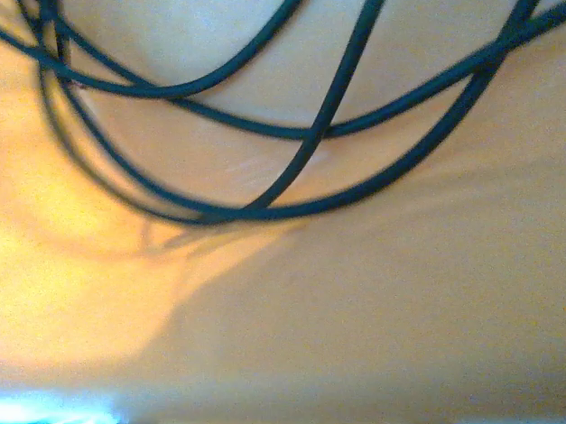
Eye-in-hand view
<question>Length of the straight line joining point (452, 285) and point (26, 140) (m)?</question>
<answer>0.164 m</answer>
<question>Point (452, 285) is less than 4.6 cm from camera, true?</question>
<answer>no</answer>
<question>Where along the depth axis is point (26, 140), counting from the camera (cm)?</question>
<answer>14.3 cm</answer>
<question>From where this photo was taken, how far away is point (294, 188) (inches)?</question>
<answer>3.9 in</answer>
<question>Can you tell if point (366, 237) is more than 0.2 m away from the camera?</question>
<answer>no</answer>
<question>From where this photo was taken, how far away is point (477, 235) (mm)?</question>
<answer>83 mm</answer>
